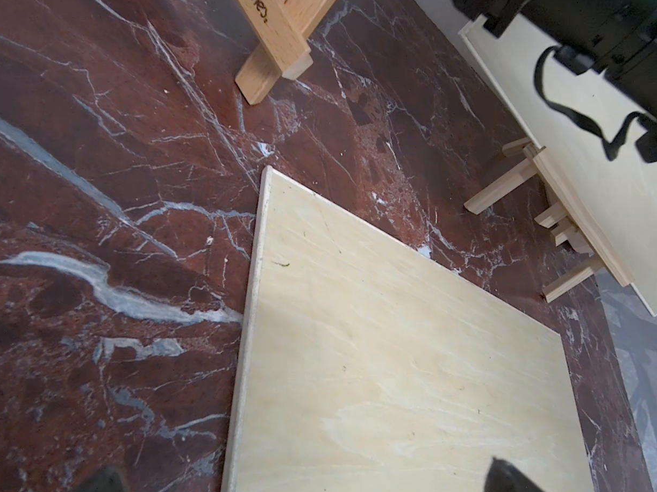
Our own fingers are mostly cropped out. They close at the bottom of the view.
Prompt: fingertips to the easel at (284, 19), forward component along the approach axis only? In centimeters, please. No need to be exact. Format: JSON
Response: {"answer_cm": 17}

